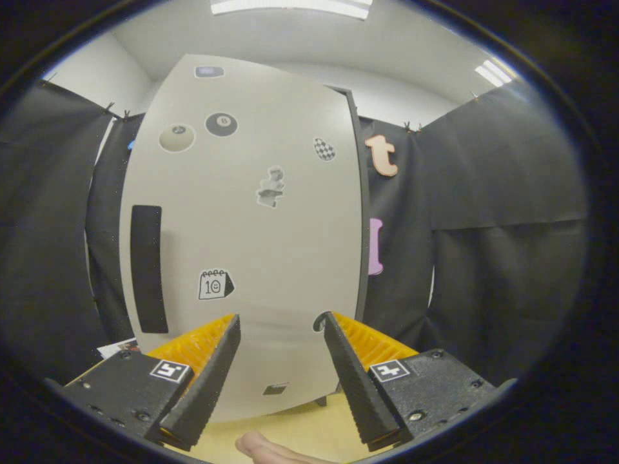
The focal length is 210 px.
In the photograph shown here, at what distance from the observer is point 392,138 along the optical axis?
1002 mm

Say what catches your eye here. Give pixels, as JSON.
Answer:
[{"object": "light wooden floor", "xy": [304, 432]}, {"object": "dark handle", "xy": [147, 267]}, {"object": "shoe cabinet", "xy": [245, 225]}]

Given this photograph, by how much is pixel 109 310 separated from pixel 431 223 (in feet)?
5.669

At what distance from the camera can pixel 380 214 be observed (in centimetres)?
94.1

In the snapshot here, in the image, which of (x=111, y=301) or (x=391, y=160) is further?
(x=391, y=160)

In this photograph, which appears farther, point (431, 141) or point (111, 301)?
point (431, 141)

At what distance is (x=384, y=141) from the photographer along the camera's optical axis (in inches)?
38.88

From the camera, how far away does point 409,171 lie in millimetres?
995

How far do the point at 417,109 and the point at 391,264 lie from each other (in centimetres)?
131.3

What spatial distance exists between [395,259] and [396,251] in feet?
0.138

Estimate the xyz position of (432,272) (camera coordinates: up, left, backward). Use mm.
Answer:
(-241, -665, -943)

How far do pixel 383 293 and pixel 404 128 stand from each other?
1090 mm

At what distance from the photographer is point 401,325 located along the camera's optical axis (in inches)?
35.72

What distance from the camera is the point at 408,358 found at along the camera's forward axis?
0.239 ft

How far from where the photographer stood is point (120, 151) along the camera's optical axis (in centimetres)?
64.3

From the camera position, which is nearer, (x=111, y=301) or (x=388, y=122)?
(x=111, y=301)

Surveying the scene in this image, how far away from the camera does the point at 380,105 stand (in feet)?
3.547

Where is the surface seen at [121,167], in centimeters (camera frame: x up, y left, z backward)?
(38.1, 90.0, -64.8)
